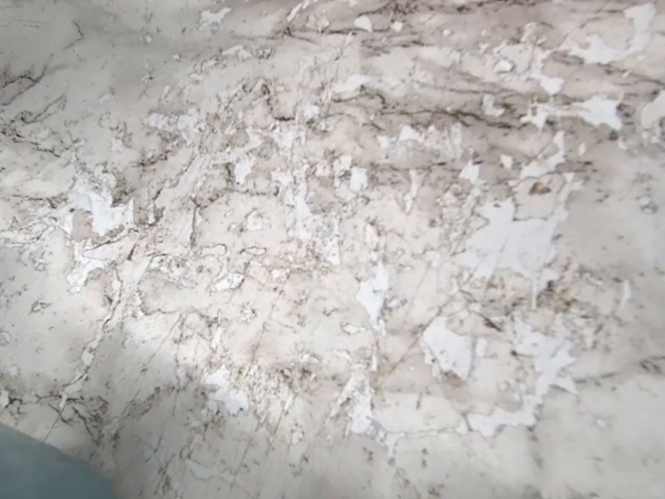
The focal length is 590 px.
distance from camera to the spot at (551, 243)? Answer in a sentence.
The spot at (551, 243) is at a depth of 0.177 m.
The spot at (238, 311) to the spot at (172, 156), how far? Answer in a sentence.
Taking depth into account, the spot at (238, 311) and the spot at (172, 156) are 0.076 m apart.
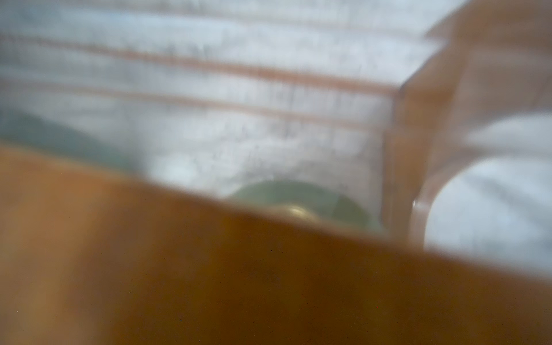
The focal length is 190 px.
distance from camera to the spot at (172, 330)? Answer in a sentence.
The spot at (172, 330) is at a depth of 0.087 m.
The spot at (178, 149) to the spot at (352, 61), how far? Answer in a sentence.
Taking depth into account, the spot at (178, 149) and the spot at (352, 61) are 0.194 m apart.
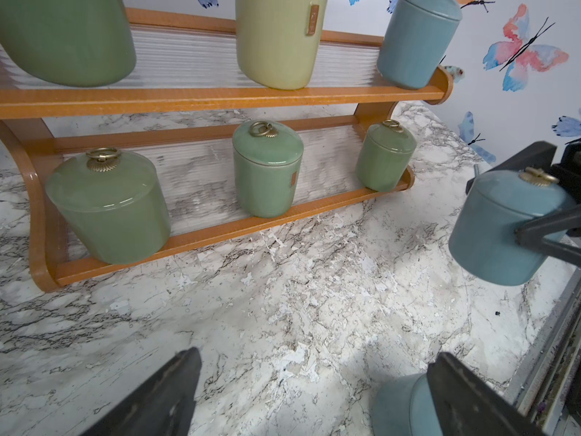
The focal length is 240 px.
distance from camera to the spot at (127, 132)? Answer in a sentence.
The spot at (127, 132) is at a depth of 0.361 m.
The spot at (396, 362) to the spot at (560, 201), how far? Answer in a sentence.
Taking depth into account, the spot at (396, 362) and the spot at (560, 201) are 0.217 m apart.
